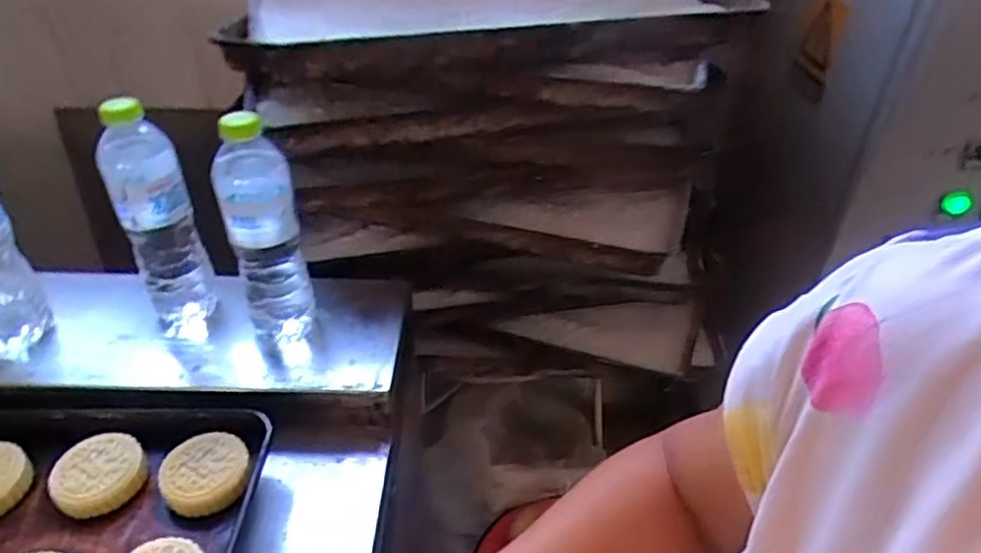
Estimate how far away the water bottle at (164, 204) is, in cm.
63.3
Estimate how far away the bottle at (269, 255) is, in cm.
60.3
